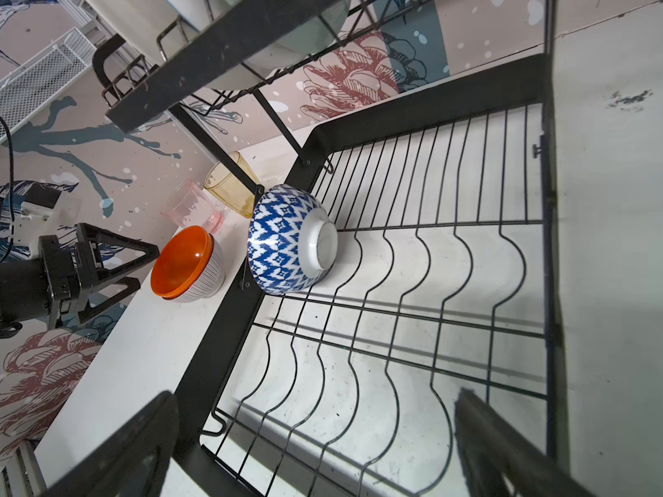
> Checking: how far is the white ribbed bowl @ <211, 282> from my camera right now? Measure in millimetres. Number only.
406
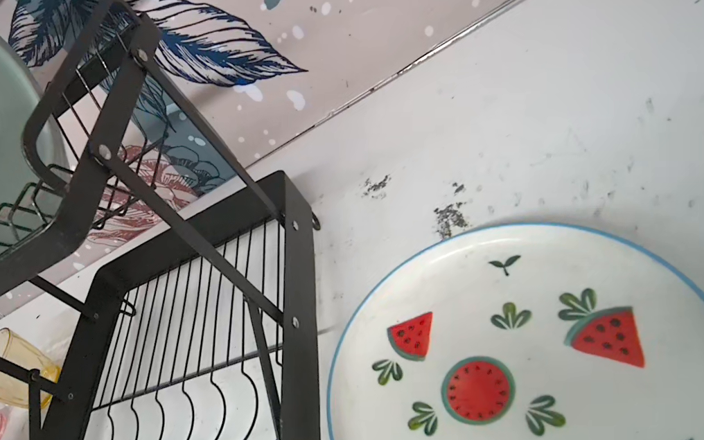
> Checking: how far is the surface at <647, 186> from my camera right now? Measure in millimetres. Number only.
359
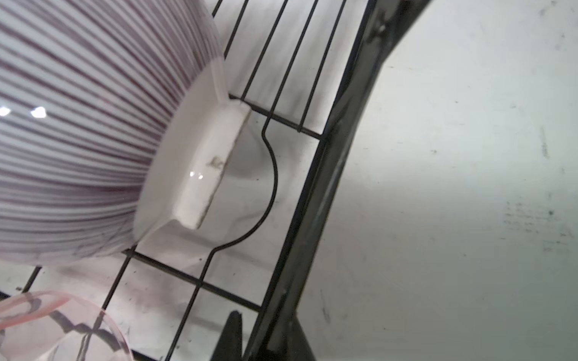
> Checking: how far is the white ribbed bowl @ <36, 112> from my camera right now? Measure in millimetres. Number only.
47
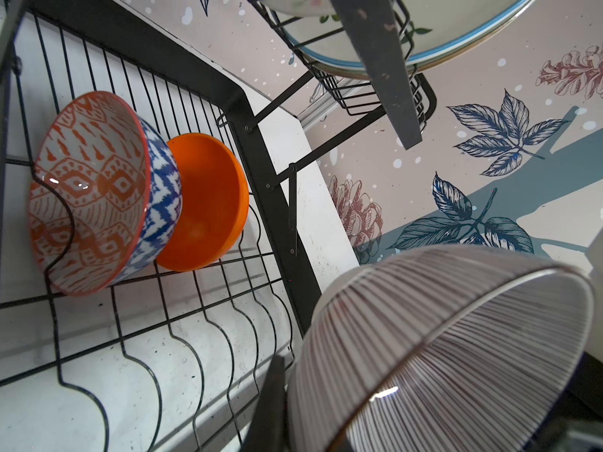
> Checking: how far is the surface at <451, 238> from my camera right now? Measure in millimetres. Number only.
652
